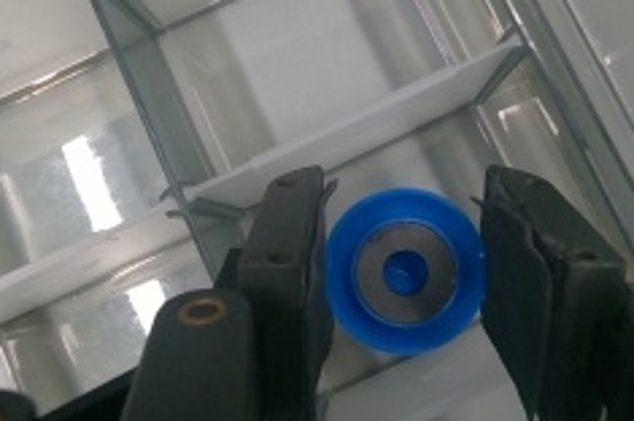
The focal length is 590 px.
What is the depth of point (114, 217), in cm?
13.9
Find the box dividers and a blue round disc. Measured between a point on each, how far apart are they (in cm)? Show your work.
Box dividers: at (349, 130), depth ≈ 9.7 cm
Blue round disc: at (443, 225), depth ≈ 9.0 cm
Difference across the image ≈ 2.1 cm
Depth difference = 9.7 - 9.0 = 0.7 cm
Straight-line distance = √(difference across the image² + depth difference²) = √(2.1² + 0.7²) = 2.2 cm
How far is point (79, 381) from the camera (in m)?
0.14
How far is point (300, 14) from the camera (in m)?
0.14
